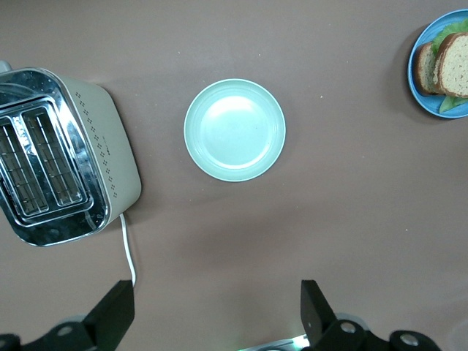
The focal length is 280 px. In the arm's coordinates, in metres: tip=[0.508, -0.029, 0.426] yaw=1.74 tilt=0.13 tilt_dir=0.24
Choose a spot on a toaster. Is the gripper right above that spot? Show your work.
Toaster: pixel (69, 172)
Where the gripper would land: (229, 164)
Offset right in the image ≈ -0.237 m
Offset up in the image ≈ 0.019 m (measured parallel to the ground, though from here the point appears below the landing spot)
Image right, in the arm's axes = (cos(yaw), sin(yaw)) = (cos(1.74), sin(1.74)) = (-0.168, 0.986)
Image up, in the arm's axes = (-sin(yaw), cos(yaw)) = (-0.986, -0.168)
Move = offset right × image right + offset up × image up = -0.237 × (-0.168, 0.986) + 0.019 × (-0.986, -0.168) = (0.021, -0.237) m
Target = tip + move = (0.508, -0.029) + (0.021, -0.237) = (0.529, -0.266) m
Distance to move = √(0.021² + (-0.237)²) = 0.238 m
Lined up (within 0.02 m)? 0.238 ≥ 0.02, so no
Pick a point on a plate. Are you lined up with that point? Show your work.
Plate: pixel (235, 127)
Where the gripper would land: (229, 164)
Offset right in the image ≈ 0.013 m
Offset up in the image ≈ 0.074 m
Image right, in the arm's axes = (cos(yaw), sin(yaw)) = (cos(1.74), sin(1.74)) = (-0.168, 0.986)
Image up, in the arm's axes = (-sin(yaw), cos(yaw)) = (-0.986, -0.168)
Move = offset right × image right + offset up × image up = 0.013 × (-0.168, 0.986) + 0.074 × (-0.986, -0.168) = (-0.075, 0.000) m
Target = tip + move = (0.508, -0.029) + (-0.075, 0.000) = (0.433, -0.029) m
Distance to move = √((-0.075)² + 0.000²) = 0.075 m
Lined up (within 0.02 m)? 0.075 ≥ 0.02, so no
